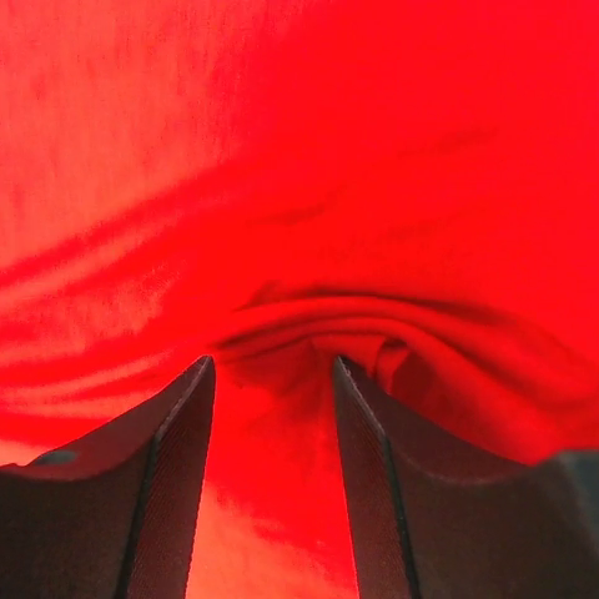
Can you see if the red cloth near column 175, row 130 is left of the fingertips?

yes

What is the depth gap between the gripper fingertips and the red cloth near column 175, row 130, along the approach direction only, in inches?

about 1.8 in

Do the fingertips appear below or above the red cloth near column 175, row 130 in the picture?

below

